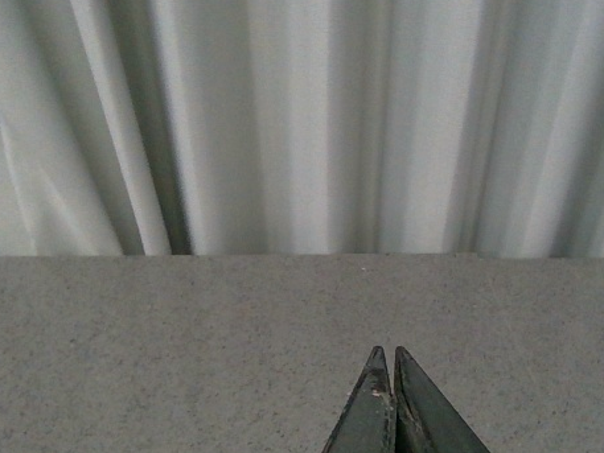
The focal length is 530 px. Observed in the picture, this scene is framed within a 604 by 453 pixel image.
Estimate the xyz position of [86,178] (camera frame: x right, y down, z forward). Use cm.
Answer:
(-22.3, -4.9, 56.2)

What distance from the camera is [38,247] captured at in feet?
1.992

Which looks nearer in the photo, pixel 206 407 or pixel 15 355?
pixel 206 407

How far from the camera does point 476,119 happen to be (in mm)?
538

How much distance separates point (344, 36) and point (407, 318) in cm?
27.6

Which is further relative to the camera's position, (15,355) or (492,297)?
(492,297)

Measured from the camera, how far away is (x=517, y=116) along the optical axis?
0.557m

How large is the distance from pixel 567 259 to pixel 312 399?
1.159 ft

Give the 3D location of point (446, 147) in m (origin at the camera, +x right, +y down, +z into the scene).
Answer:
(0.151, -0.083, 0.543)

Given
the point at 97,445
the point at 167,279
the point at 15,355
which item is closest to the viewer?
the point at 97,445

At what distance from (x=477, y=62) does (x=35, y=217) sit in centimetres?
48.7

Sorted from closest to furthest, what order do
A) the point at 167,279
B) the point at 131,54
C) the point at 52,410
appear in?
1. the point at 52,410
2. the point at 131,54
3. the point at 167,279

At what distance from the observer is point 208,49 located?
1.687 feet

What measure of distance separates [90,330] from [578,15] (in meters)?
0.534

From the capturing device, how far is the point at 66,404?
0.423 m

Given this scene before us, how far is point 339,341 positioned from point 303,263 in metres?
0.132

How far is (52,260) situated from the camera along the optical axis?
601mm

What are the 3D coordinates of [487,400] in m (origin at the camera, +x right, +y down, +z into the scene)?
(0.149, 0.140, 0.410)

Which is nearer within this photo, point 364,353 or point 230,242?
point 364,353

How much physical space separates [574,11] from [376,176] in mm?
257

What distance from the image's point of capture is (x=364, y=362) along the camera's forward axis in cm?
45.1

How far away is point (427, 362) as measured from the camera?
449mm

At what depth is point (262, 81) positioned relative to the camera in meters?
0.560
